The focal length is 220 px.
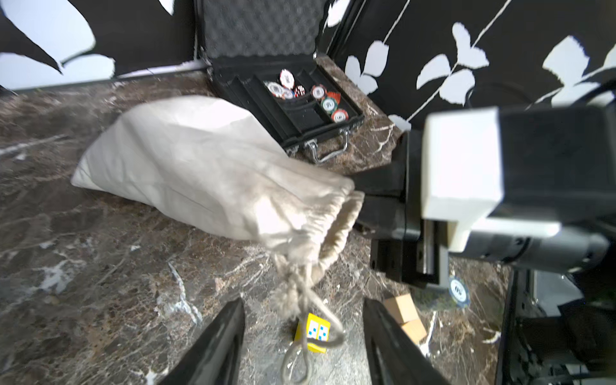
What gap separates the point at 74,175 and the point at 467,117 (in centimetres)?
37.9

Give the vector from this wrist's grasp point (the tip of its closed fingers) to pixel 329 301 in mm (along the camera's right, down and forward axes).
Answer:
(36, 97, 202)

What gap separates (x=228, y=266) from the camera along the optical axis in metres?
0.27

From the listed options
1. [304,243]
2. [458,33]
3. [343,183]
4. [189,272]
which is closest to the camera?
[304,243]

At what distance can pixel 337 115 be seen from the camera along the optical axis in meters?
0.50

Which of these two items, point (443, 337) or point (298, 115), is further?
point (298, 115)

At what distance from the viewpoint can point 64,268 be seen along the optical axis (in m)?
0.21

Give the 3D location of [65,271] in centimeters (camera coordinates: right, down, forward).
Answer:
(-23.5, 7.9, 21.4)

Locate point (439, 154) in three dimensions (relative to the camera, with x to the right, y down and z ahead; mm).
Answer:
(49, -11, 77)

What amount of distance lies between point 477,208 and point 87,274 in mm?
322

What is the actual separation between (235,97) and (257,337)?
1.174ft

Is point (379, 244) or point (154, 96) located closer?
point (379, 244)

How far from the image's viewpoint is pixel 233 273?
0.27 m

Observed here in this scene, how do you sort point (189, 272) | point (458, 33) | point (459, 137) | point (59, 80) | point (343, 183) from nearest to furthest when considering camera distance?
point (459, 137), point (343, 183), point (189, 272), point (59, 80), point (458, 33)

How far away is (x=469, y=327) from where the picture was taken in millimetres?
363

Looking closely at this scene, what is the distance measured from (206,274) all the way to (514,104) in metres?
0.72

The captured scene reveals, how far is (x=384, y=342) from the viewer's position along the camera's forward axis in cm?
7.1

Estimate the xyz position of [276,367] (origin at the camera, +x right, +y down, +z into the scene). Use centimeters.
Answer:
(-2.9, 18.8, 23.9)

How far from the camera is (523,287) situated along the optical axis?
1.485 ft

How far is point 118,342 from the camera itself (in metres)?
0.20

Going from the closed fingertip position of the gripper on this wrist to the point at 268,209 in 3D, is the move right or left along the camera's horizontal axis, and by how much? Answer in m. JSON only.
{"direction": "left", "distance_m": 0.019}

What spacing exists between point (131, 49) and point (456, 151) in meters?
0.49

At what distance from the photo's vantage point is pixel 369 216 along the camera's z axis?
13.8 centimetres

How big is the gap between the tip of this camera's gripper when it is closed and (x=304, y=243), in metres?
0.03

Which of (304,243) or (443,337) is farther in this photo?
(443,337)

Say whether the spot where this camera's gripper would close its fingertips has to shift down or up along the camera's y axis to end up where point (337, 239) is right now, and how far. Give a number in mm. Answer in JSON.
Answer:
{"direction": "up", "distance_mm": 25}
